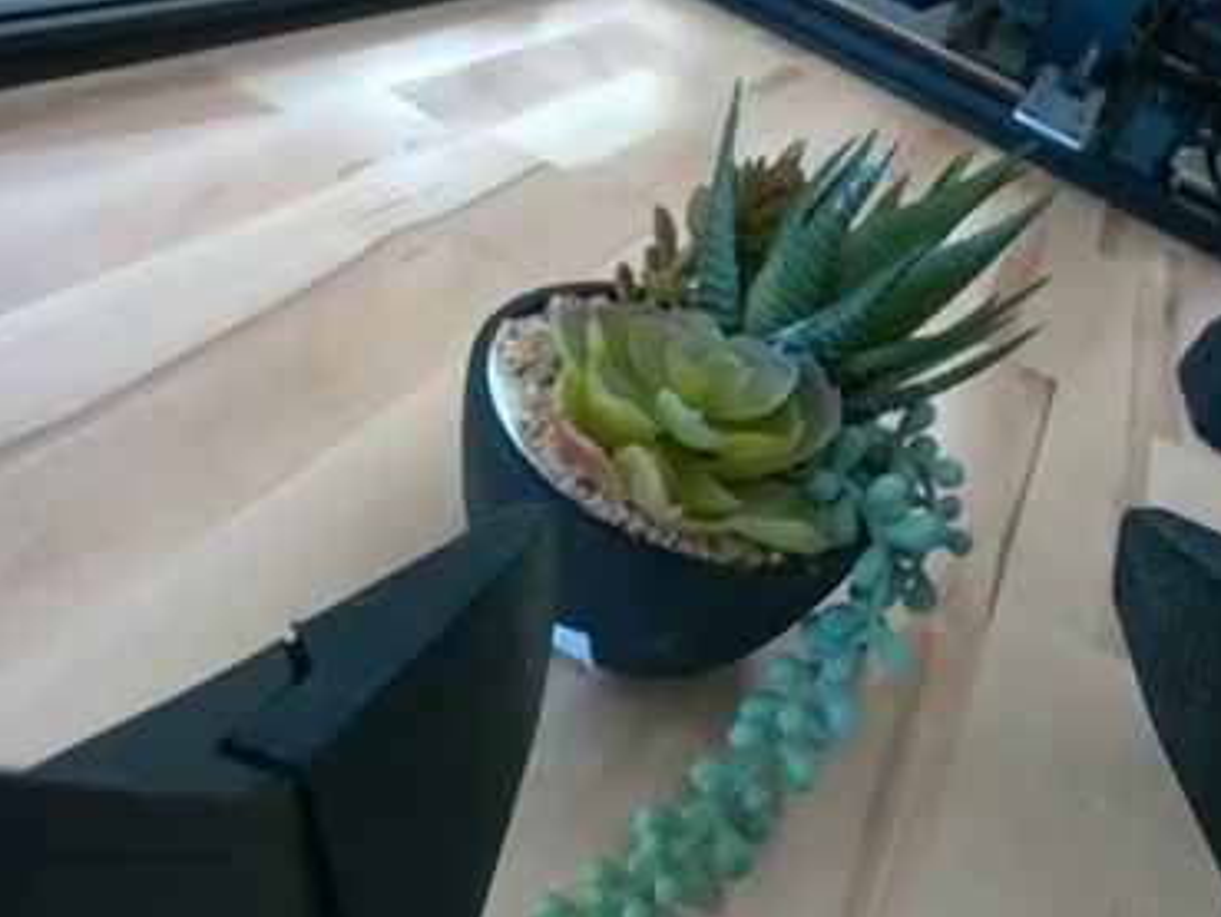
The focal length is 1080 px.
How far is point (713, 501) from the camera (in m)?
0.210
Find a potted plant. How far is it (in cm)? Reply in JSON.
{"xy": [703, 392], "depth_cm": 21.6}
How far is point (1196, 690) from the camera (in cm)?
9.1
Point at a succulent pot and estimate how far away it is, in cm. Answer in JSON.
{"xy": [673, 614], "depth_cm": 21.8}
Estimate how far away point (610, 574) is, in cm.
21.2
